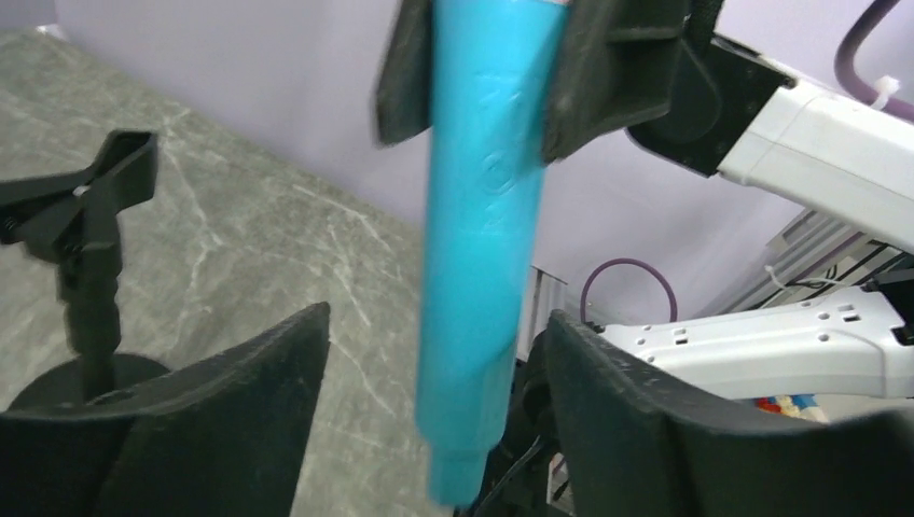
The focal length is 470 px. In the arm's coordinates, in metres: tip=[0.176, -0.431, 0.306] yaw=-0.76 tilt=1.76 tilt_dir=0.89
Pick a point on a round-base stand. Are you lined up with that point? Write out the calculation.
Round-base stand: at (55, 390)
Going straight down, the gripper lands at: (436, 315)
Gap right in the picture ≈ -0.184 m
Gap up in the picture ≈ 0.088 m (measured in the arm's xy plane; from this camera angle, the point appears below the landing spot)
Picture right, in the arm's axes = (cos(yaw), sin(yaw)) = (cos(-0.76), sin(-0.76)) = (0.725, -0.689)
Picture up, in the arm's axes = (-sin(yaw), cos(yaw)) = (0.689, 0.725)
Move = gap right × picture right + gap up × picture up = -0.184 × (0.725, -0.689) + 0.088 × (0.689, 0.725) = (-0.073, 0.191) m
Goal = tip + move = (0.176, -0.431) + (-0.073, 0.191) = (0.103, -0.240) m
Length of the move = √((-0.073)² + 0.191²) = 0.204 m
Lined up (within 0.02 m)? 0.204 ≥ 0.02, so no
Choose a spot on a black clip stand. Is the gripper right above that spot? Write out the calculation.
Black clip stand: at (58, 209)
Going straight down, the gripper lands at: (436, 315)
Gap right in the picture ≈ -0.148 m
Gap up in the picture ≈ 0.057 m
Picture right, in the arm's axes = (cos(yaw), sin(yaw)) = (cos(-0.76), sin(-0.76)) = (0.725, -0.689)
Picture up, in the arm's axes = (-sin(yaw), cos(yaw)) = (0.689, 0.725)
Move = gap right × picture right + gap up × picture up = -0.148 × (0.725, -0.689) + 0.057 × (0.689, 0.725) = (-0.068, 0.143) m
Goal = tip + move = (0.176, -0.431) + (-0.068, 0.143) = (0.108, -0.288) m
Length of the move = √((-0.068)² + 0.143²) = 0.158 m
Lined up (within 0.02 m)? 0.158 ≥ 0.02, so no
